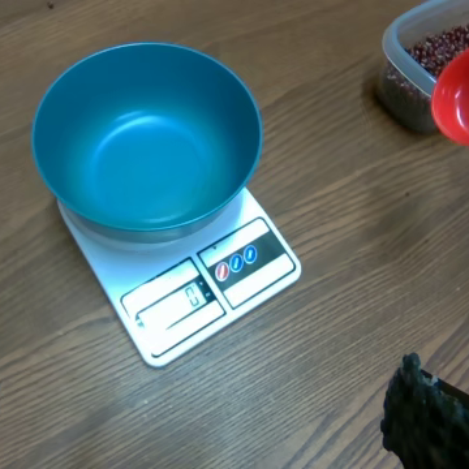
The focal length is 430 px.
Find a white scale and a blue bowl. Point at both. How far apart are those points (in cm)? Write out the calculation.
White scale: pixel (186, 284), depth ≈ 34.6 cm
Blue bowl: pixel (149, 130), depth ≈ 37.9 cm
Difference across the image ≈ 13.8 cm
Depth difference = 37.9 - 34.6 = 3.3 cm
Distance = √(difference across the image² + depth difference²) = √(13.8² + 3.3²) = 14.2 cm
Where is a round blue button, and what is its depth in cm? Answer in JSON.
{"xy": [236, 261], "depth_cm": 35.7}
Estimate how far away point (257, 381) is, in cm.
33.5
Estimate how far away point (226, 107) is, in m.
0.351
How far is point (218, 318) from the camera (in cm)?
34.0
